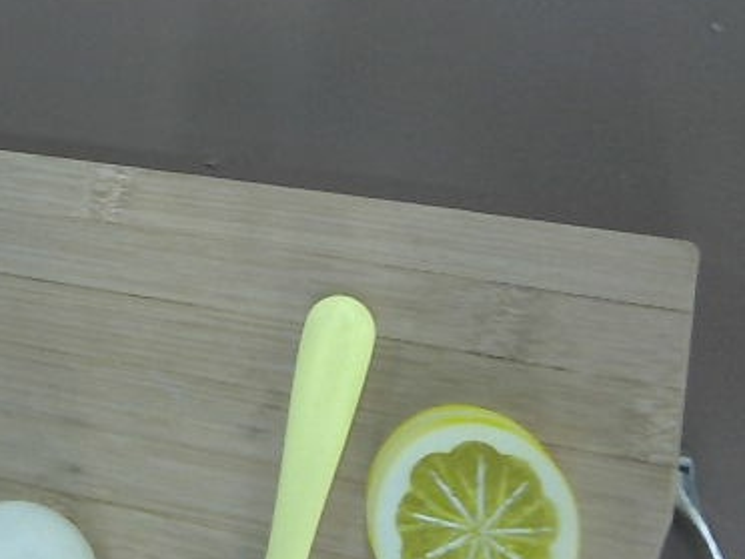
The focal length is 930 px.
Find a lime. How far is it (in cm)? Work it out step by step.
Location: (471, 505)
Edges: (367, 515), (577, 515)
Size in pixels = 577 - 367 = 210 px
True size: about 5.9 cm
Distance from the camera = focal length * true size / size in pixels = 930 * 5.9 / 210 = 26.1 cm
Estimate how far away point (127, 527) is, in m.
0.30
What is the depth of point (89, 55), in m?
0.34
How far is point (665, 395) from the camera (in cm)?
27.1
